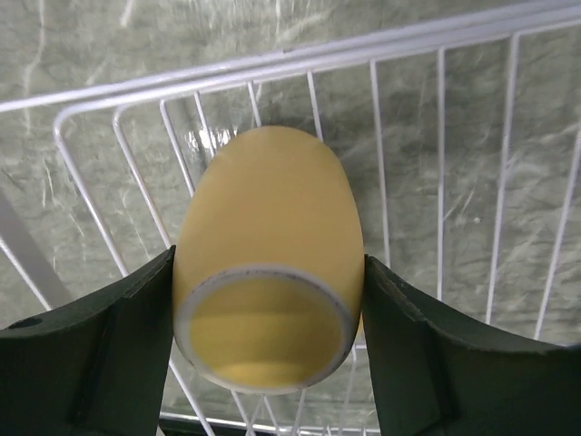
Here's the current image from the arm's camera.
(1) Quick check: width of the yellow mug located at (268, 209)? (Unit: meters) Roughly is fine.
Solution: 0.06 m
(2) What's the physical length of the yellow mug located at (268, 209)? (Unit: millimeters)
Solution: 113 mm
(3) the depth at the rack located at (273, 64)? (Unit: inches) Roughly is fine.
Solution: 7 in
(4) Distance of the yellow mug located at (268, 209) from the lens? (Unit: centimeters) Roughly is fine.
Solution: 11 cm
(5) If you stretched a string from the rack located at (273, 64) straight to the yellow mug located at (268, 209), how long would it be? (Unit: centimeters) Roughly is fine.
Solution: 11 cm
